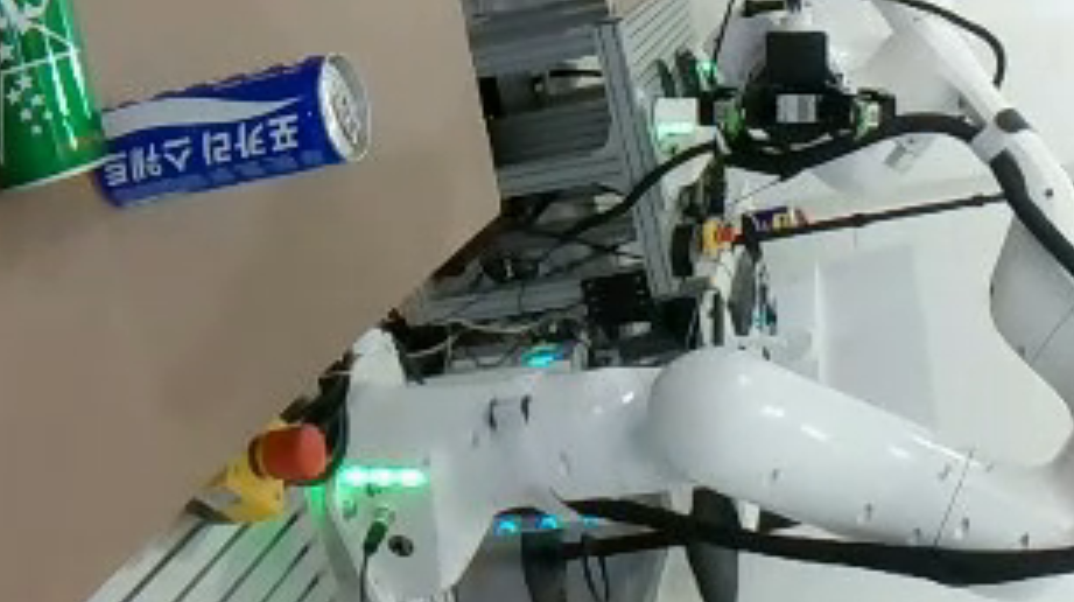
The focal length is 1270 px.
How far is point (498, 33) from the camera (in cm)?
301.6
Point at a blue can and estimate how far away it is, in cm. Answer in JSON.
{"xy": [292, 117], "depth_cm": 55.8}
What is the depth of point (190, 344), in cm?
65.8
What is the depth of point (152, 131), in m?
0.572
